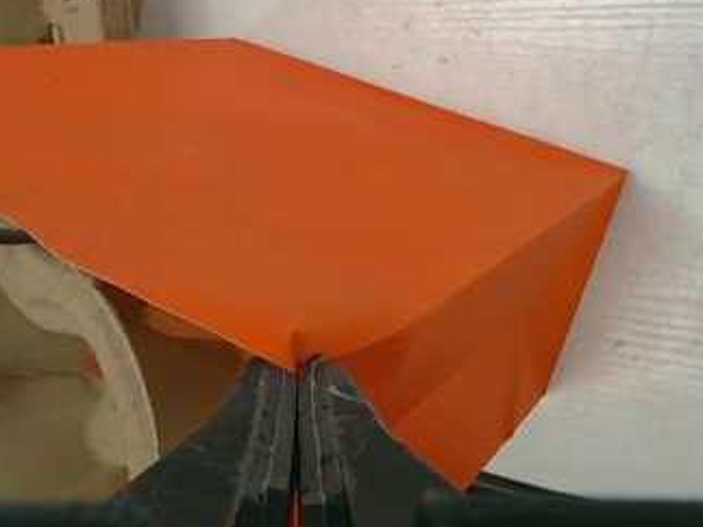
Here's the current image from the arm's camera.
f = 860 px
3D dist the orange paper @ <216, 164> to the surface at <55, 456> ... 8.8 cm
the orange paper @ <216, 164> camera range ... 23.3 cm
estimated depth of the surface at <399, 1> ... 40.1 cm
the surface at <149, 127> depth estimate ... 24.7 cm
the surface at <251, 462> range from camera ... 9.1 cm
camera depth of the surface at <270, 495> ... 8.4 cm
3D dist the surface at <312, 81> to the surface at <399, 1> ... 6.4 cm
